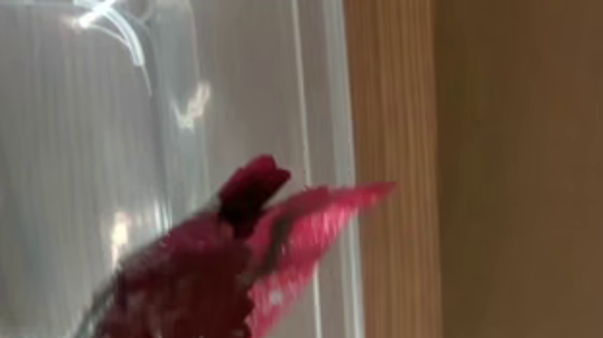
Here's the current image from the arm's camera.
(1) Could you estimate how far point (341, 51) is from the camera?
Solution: 22 cm, roughly.
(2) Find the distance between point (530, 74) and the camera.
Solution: It's about 36 cm away.
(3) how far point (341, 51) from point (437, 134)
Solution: Just about 20 cm.
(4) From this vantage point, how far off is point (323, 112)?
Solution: Looks like 22 cm.
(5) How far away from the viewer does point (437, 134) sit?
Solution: Depth: 41 cm.
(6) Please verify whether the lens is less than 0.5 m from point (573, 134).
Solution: yes
